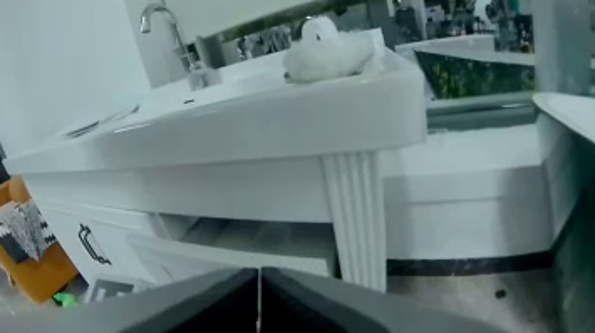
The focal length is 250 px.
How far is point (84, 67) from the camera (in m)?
1.037
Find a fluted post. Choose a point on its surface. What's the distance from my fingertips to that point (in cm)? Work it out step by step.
Where the fingertips would meet: at (245, 252), depth ≈ 10.7 cm
Fluted post: at (356, 211), depth ≈ 21.2 cm
Ahead = object depth - fingertip depth = 21.2 - 10.7 = 10.5 cm
Right of the fingertips ≈ 9.2 cm
Down from the fingertips ≈ 1.6 cm
Total distance = √(ahead² + right² + down²) = √(10.5² + 9.2² + 1.6²) = 14.1 cm
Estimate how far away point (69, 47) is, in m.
1.035
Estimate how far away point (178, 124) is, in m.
0.211
